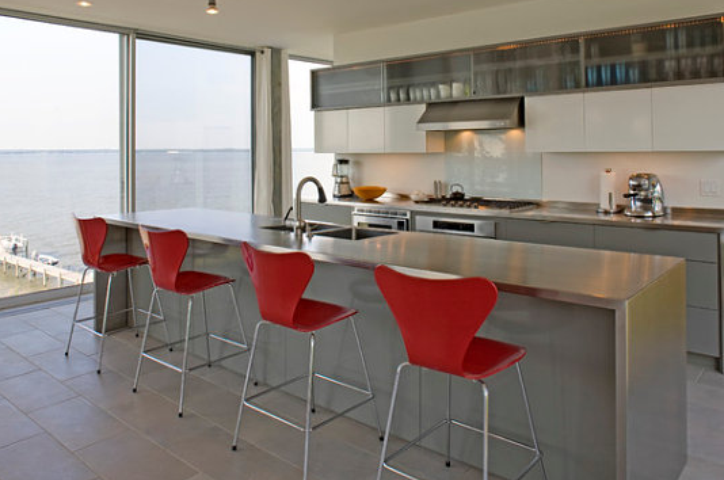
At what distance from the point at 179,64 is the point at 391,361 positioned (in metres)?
5.02

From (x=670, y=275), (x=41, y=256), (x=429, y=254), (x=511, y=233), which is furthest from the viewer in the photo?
(x=41, y=256)

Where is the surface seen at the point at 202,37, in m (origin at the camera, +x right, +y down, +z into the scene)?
(-1.76, -2.24, 6.62)

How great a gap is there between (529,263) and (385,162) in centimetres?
399

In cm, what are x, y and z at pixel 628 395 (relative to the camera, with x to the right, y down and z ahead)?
(92, 54, 207)

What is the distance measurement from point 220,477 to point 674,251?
10.4 feet

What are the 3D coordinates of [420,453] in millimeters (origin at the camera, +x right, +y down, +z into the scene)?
(276, 1001, 2800)

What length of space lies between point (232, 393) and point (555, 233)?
2623 millimetres

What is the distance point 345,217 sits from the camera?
611cm

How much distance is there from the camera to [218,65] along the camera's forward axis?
23.2 ft

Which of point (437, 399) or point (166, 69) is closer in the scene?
point (437, 399)

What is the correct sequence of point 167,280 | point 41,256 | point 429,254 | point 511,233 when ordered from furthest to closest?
1. point 41,256
2. point 511,233
3. point 167,280
4. point 429,254

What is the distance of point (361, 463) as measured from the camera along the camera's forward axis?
2731 millimetres

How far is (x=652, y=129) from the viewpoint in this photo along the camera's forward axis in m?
4.31

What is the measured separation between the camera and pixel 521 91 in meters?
5.00

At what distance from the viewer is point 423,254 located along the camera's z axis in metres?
2.89

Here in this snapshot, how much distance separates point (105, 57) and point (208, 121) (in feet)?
4.33

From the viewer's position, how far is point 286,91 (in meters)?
7.48

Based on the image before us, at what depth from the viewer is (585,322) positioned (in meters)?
2.26

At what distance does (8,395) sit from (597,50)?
183 inches

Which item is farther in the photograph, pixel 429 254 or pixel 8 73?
pixel 8 73

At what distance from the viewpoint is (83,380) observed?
3.73m
